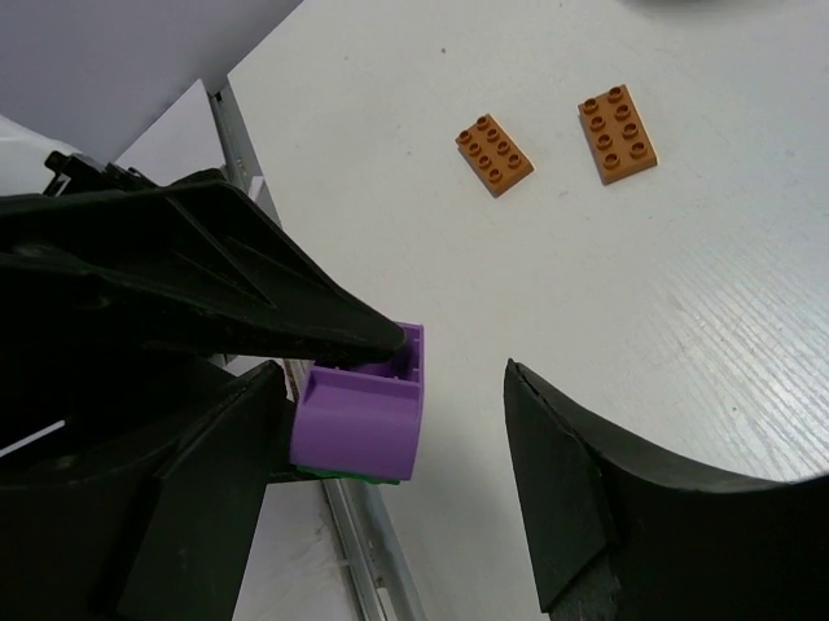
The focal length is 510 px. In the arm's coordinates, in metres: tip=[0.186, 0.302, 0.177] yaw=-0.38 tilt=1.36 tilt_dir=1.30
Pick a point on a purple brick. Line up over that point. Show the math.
Purple brick: pixel (358, 414)
Spot straight below the gripper: (393, 374)
Gap right in the image ≈ 0.000 m
Gap up in the image ≈ -0.016 m
Image right, in the arm's axes = (cos(yaw), sin(yaw)) = (cos(-0.38), sin(-0.38)) = (0.929, -0.371)
Image up, in the arm's axes = (-sin(yaw), cos(yaw)) = (0.371, 0.929)
Move = gap right × image right + gap up × image up = 0.000 × (0.929, -0.371) + (-0.016) × (0.371, 0.929) = (-0.006, -0.015) m
Goal = tip + move = (0.186, 0.302) + (-0.006, -0.015) = (0.180, 0.287) m
Length of the move = √((-0.006)² + (-0.015)²) = 0.016 m
Lined up before moving (within 0.02 m)? 0.016 < 0.02, so yes
